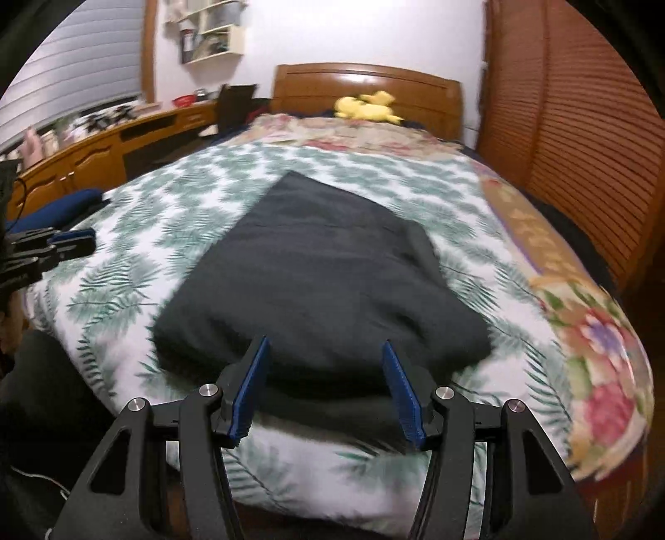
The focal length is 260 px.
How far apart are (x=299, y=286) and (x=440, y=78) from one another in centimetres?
207.4

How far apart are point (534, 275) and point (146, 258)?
61.8 cm

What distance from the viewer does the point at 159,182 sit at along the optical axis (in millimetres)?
649

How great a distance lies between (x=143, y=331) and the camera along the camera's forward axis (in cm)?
21.6

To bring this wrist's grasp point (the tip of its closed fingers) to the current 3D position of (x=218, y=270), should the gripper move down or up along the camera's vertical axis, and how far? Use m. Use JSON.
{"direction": "up", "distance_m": 0.040}

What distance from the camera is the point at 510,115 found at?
850mm

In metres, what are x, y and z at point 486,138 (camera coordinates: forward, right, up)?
(1.200, 1.000, 0.856)

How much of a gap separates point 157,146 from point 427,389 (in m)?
1.868

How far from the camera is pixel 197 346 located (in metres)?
0.158

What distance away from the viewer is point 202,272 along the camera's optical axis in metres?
0.209

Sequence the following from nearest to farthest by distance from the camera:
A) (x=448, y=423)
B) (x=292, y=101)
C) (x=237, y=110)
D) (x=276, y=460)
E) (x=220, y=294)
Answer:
1. (x=448, y=423)
2. (x=276, y=460)
3. (x=220, y=294)
4. (x=237, y=110)
5. (x=292, y=101)

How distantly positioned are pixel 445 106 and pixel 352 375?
2.039 meters

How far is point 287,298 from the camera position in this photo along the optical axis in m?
0.183

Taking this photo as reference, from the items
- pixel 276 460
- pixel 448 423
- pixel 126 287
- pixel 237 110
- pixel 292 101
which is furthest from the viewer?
pixel 292 101

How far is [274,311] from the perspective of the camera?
0.566 ft

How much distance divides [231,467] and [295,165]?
756 mm

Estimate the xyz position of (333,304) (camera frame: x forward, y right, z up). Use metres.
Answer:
(0.180, 0.005, -0.021)

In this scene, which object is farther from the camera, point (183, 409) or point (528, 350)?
point (528, 350)

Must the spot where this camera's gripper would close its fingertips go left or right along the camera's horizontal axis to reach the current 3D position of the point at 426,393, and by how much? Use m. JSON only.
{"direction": "right", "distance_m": 0.032}

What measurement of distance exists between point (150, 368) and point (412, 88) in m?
2.071

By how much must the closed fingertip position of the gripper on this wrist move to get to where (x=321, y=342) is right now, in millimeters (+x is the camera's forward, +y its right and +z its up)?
(28, -5, -6)

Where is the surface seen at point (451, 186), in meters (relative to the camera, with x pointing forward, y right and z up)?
(0.626, 0.349, 0.249)

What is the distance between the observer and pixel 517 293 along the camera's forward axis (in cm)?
28.7

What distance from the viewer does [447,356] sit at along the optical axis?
0.495 feet

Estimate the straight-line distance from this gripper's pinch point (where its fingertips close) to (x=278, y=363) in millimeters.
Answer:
44

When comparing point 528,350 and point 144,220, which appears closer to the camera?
point 528,350

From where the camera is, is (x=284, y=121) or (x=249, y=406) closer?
(x=249, y=406)
